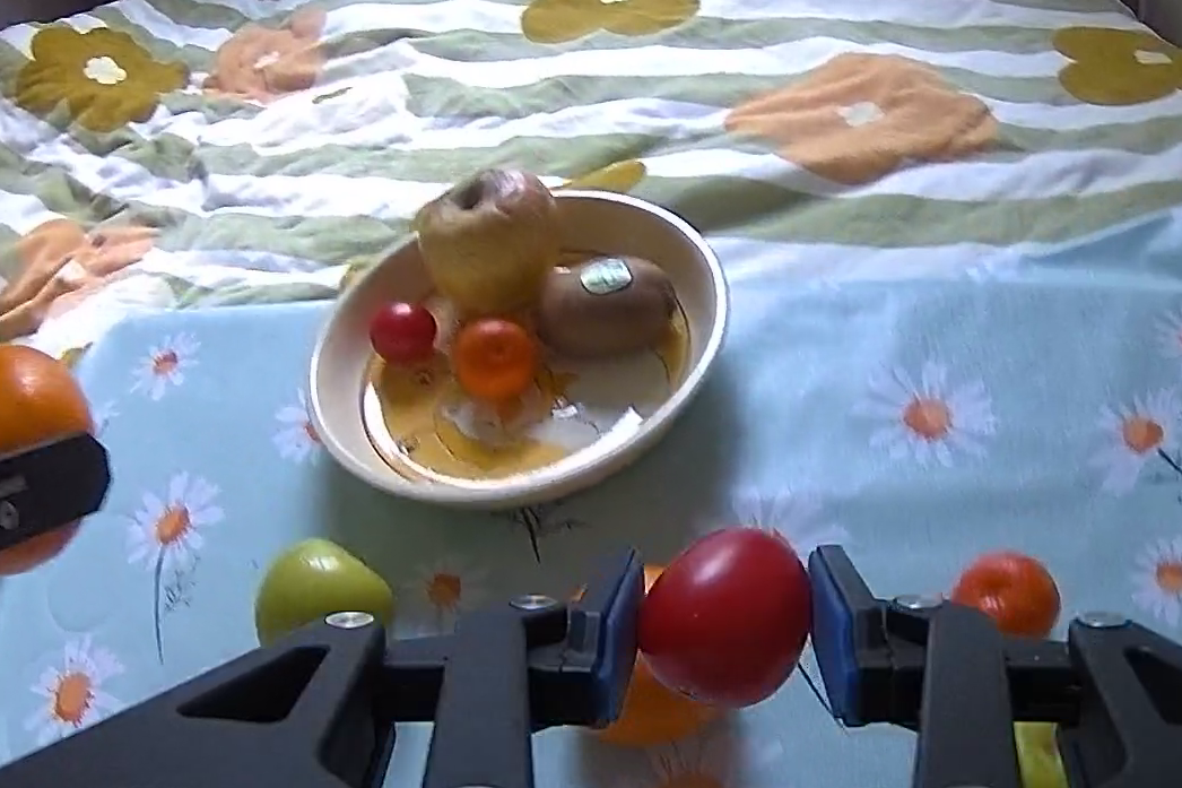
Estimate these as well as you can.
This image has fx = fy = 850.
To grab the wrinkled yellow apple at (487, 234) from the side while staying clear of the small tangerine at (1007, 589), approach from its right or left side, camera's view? left
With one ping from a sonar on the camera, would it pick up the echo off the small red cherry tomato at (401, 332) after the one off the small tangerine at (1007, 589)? yes
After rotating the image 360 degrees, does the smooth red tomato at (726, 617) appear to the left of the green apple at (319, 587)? no
